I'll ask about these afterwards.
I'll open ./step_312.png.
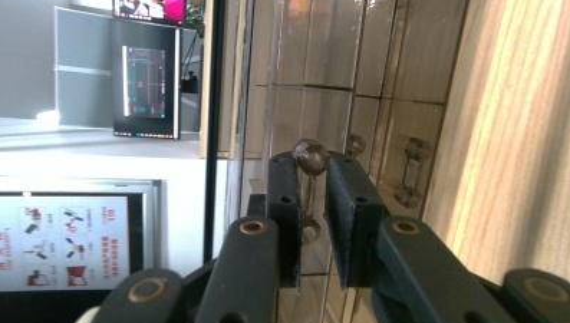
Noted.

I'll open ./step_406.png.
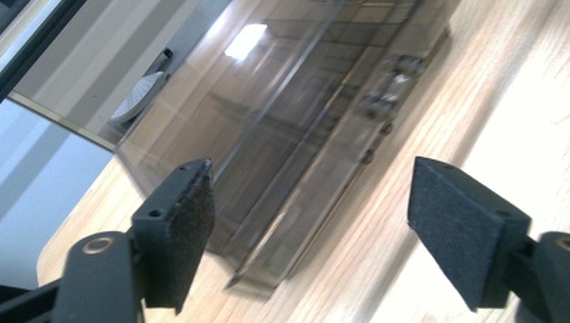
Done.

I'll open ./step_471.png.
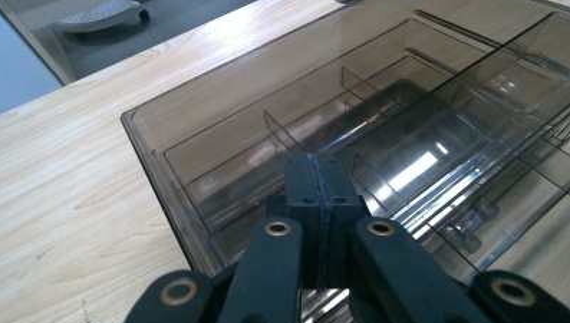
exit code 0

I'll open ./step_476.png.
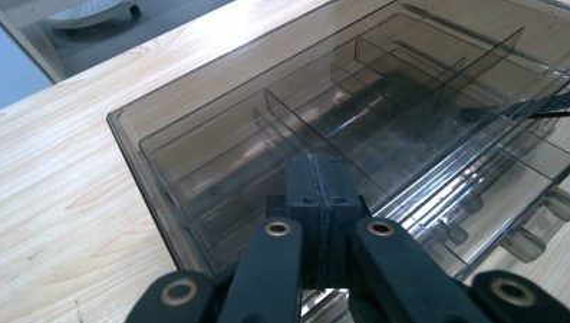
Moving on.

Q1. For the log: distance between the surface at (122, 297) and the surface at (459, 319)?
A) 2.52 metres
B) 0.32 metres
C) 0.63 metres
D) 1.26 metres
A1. B) 0.32 metres

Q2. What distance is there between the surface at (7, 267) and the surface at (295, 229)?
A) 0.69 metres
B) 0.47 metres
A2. B) 0.47 metres

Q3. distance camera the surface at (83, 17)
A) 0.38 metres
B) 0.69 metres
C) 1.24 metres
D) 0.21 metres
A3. C) 1.24 metres

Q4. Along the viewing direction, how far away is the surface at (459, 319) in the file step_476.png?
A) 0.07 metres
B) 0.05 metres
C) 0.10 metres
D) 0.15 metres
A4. B) 0.05 metres

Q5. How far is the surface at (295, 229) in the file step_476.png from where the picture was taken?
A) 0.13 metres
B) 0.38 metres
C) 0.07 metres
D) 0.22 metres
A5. C) 0.07 metres

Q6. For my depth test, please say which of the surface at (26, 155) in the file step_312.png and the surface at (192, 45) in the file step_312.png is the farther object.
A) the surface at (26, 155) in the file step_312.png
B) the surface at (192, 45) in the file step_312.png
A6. B) the surface at (192, 45) in the file step_312.png

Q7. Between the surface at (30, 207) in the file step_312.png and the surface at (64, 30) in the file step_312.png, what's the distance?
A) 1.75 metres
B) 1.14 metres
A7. B) 1.14 metres

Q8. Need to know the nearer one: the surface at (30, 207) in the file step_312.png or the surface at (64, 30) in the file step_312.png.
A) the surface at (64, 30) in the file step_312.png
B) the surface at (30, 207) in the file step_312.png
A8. B) the surface at (30, 207) in the file step_312.png

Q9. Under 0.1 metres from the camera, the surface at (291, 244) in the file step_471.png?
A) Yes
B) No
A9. A) Yes

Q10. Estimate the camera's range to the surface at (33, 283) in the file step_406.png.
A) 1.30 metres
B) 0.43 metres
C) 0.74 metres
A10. A) 1.30 metres

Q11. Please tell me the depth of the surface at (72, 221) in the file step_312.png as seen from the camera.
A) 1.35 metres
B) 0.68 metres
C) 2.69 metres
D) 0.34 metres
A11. A) 1.35 metres

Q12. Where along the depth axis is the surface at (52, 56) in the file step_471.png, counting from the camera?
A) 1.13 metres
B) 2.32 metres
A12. A) 1.13 metres

